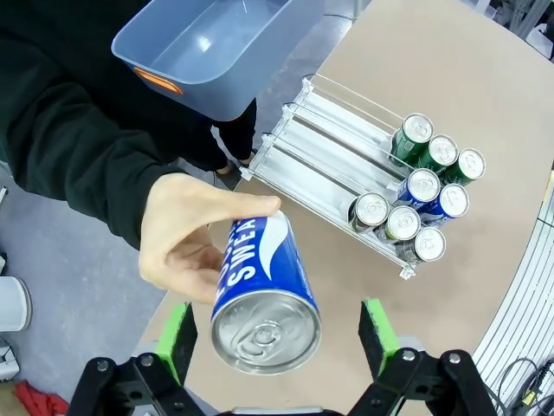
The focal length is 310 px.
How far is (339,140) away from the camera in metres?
0.60

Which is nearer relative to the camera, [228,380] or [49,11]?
[49,11]

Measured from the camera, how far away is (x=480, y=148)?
1.844 feet

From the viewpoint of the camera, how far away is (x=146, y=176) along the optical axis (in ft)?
0.83

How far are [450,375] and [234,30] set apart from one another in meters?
0.48

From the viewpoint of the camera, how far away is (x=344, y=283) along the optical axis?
559 millimetres

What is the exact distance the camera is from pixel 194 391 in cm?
55.7

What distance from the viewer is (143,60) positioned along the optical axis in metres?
0.38

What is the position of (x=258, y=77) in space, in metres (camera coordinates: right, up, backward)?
(-0.024, 0.158, -0.350)

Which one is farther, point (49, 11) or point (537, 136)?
point (537, 136)

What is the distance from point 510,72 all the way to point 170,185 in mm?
827

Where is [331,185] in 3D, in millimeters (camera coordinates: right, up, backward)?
(103, 48, -589)

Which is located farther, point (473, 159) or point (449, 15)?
point (449, 15)

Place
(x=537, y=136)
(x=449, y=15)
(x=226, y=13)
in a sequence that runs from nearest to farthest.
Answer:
(x=226, y=13) < (x=537, y=136) < (x=449, y=15)

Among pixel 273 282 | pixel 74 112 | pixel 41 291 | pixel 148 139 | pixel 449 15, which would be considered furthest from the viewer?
pixel 41 291

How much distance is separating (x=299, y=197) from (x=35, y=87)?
0.48 metres

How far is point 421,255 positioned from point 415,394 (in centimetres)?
37.9

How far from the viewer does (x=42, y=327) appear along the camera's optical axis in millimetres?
1551

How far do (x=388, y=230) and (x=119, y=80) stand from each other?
0.48 m

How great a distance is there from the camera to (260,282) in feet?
0.49

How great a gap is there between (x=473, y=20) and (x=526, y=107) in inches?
11.10

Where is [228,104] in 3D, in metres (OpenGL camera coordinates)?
(-0.057, 0.120, -0.339)

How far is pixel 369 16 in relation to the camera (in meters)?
0.65
